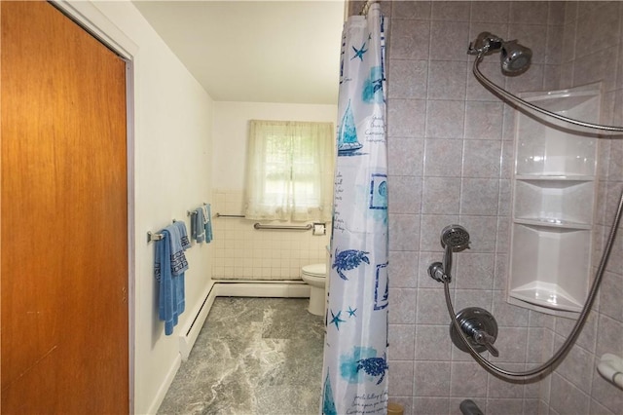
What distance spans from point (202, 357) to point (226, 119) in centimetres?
235

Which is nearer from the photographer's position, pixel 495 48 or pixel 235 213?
pixel 495 48

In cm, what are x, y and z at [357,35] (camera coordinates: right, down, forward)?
(16, -60, 100)

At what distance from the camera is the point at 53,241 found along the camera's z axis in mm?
920

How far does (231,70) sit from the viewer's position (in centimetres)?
227

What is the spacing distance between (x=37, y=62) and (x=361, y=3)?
1.08 metres

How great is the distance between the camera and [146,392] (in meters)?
1.54

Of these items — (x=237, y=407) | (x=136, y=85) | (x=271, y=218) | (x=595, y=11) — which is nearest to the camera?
(x=595, y=11)

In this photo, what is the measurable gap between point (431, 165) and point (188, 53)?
5.87 ft

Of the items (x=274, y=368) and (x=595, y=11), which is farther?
(x=274, y=368)

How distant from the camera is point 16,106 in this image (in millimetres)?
778

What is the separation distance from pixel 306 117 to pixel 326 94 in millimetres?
446

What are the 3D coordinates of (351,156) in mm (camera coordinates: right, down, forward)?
(140, -177, 984)

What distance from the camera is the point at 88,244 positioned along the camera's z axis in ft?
3.56

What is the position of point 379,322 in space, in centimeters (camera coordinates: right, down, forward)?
(24, 41, 100)

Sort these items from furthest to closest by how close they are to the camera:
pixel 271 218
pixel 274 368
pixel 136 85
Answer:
pixel 271 218
pixel 274 368
pixel 136 85

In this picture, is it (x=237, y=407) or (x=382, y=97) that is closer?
(x=382, y=97)

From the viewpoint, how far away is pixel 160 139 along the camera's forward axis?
1.67m

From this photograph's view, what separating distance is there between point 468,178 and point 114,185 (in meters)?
1.47

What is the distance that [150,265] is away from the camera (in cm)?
157

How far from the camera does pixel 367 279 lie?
99cm

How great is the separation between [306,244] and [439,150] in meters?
2.36

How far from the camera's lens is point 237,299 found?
126 inches
